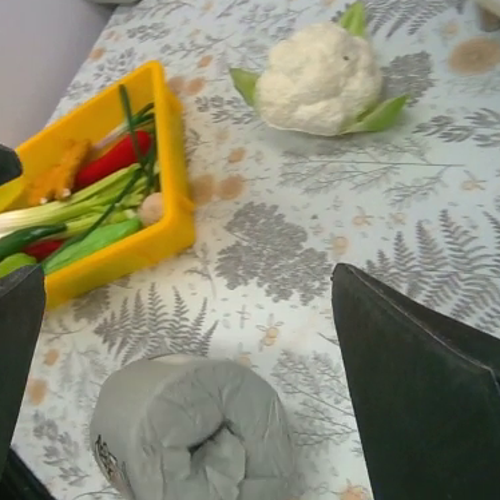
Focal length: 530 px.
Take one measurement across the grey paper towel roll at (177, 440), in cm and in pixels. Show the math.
Real span ≈ 13.6 cm
Opposite edges: (91, 440), (290, 440)
Apparent span = 290 - 91 = 199 px
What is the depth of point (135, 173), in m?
0.61
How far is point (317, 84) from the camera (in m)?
0.44
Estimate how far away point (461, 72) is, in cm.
45.2
